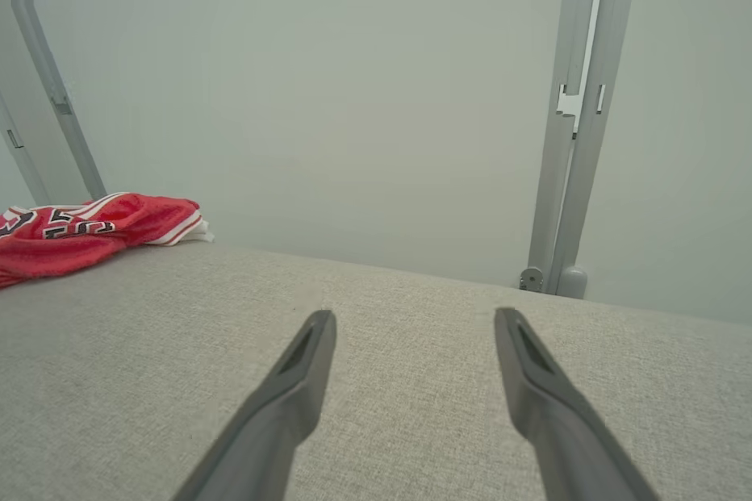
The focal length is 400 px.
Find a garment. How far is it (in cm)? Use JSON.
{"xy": [59, 238], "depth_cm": 39.8}
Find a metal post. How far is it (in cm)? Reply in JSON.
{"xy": [572, 152], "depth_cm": 55.0}
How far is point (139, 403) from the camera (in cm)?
24.1
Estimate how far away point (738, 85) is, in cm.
44.5
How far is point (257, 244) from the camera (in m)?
0.834
